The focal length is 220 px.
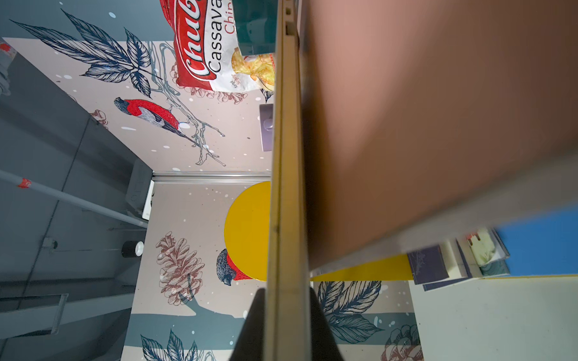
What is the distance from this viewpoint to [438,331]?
599mm

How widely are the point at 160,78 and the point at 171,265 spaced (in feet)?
1.997

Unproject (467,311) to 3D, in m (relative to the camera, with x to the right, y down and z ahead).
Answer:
(0.404, 0.276, 0.508)

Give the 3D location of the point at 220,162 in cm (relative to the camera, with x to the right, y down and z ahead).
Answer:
(-25.7, -6.5, 81.4)

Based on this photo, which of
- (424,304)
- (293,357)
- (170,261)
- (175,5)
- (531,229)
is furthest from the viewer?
(170,261)

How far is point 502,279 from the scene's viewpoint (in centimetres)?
42.8

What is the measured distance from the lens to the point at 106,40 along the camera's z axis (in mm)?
394

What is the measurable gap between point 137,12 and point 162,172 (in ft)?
2.036

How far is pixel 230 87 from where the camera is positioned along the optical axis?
346 mm

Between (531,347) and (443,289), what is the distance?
0.639ft

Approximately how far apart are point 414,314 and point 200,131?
2.978ft

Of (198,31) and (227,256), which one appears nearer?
(198,31)

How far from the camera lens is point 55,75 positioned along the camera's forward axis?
45.2 centimetres

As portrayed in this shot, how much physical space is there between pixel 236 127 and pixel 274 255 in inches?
24.55

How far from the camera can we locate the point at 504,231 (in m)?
0.279

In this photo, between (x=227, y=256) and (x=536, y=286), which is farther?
(x=227, y=256)

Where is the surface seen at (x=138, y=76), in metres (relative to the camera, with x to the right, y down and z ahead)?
(-0.334, -0.216, 0.469)

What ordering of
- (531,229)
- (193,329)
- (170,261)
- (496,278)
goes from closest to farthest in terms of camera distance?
(531,229) → (496,278) → (193,329) → (170,261)

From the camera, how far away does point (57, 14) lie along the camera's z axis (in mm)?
351

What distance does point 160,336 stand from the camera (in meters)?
0.720

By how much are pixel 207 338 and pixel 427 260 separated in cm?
71.0

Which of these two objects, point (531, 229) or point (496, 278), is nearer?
point (531, 229)

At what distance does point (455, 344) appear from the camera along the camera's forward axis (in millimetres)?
544
